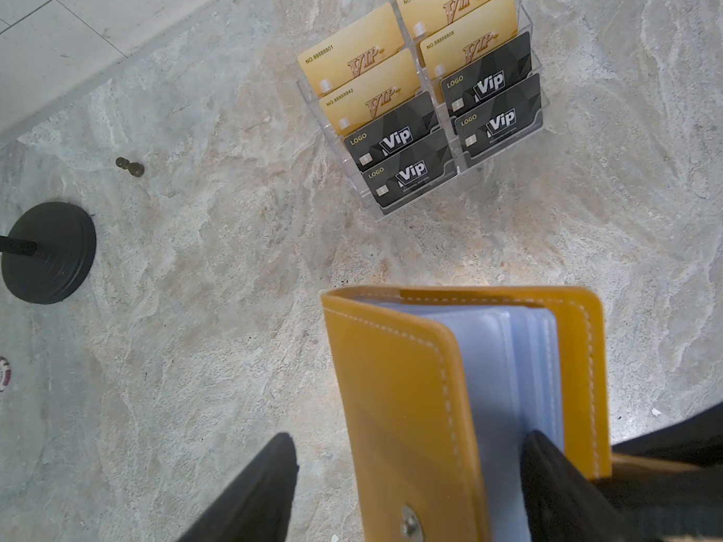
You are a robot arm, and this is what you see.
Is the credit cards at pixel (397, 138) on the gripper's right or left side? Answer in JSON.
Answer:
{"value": "left"}
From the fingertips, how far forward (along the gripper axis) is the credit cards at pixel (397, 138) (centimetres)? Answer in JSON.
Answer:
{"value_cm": 26.1}
